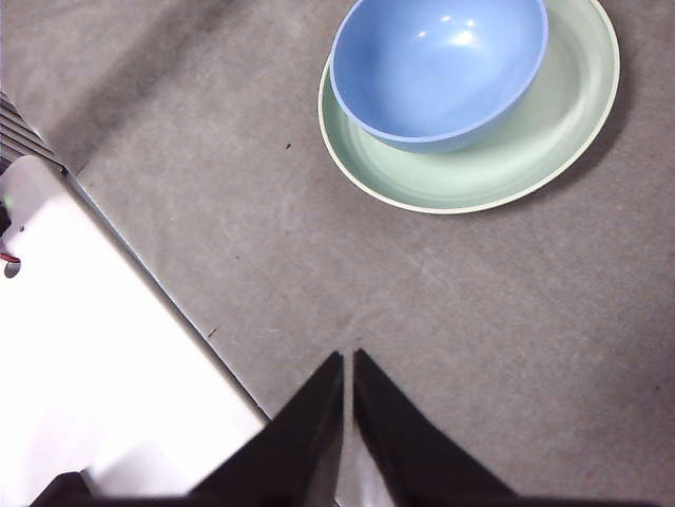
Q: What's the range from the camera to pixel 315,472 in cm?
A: 7.9 centimeters
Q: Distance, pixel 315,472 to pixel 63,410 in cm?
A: 37.6 centimeters
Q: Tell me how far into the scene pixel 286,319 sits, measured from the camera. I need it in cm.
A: 34.0 centimeters
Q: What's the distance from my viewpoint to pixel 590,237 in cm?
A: 29.2 centimeters
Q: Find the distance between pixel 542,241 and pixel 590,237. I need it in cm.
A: 2.7 centimeters
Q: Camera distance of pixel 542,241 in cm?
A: 30.0 centimeters
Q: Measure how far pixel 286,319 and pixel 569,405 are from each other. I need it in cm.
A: 18.7 centimeters
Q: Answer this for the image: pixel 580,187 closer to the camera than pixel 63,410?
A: yes
